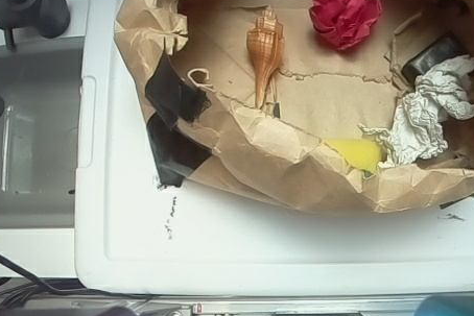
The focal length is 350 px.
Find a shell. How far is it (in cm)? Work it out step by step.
Location: (265, 50)
Edge pixels: (250, 59), (281, 56)
Apparent span = √((281 - 250)² + (59 - 56)²) = 31 px
Actual span ≈ 2.6 cm
Depth = focal length · actual span / apparent span = 350 · 2.6 / 31 = 29.4 cm
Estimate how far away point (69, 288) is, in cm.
30.6
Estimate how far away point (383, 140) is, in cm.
26.0
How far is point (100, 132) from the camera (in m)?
0.303
